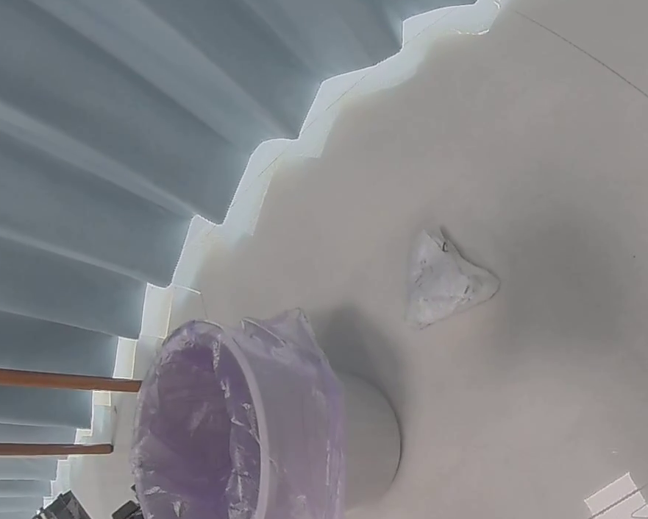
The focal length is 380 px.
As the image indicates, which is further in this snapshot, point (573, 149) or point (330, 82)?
point (330, 82)

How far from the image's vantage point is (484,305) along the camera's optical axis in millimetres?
424

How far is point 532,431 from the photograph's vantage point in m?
0.33

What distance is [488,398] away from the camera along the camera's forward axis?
0.38m

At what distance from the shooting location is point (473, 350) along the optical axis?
1.353ft

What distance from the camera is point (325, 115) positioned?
2.518 feet

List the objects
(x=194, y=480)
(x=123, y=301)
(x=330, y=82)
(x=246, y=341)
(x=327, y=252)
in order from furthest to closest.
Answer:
(x=123, y=301), (x=330, y=82), (x=327, y=252), (x=194, y=480), (x=246, y=341)

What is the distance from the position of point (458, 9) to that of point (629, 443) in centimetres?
77.1

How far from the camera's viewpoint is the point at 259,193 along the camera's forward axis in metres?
0.81

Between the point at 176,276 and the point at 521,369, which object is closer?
the point at 521,369

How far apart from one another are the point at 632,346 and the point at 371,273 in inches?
14.10

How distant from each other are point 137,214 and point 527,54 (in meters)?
0.76

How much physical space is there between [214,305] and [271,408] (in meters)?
0.54

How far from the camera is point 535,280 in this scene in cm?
39.4

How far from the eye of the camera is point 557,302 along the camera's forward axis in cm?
36.8

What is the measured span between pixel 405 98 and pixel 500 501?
63.2cm

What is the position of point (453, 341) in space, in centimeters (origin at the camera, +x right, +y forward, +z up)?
(15.4, 43.3, -9.5)

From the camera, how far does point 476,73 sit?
1.872ft

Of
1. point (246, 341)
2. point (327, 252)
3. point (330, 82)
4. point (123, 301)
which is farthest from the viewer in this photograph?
point (123, 301)

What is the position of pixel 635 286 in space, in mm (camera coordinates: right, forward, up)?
(324, 317, -12)

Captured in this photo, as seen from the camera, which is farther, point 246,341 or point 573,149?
point 573,149

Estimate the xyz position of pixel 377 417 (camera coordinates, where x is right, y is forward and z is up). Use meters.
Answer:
(0.059, 0.432, -0.188)

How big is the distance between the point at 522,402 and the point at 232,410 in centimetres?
29.7
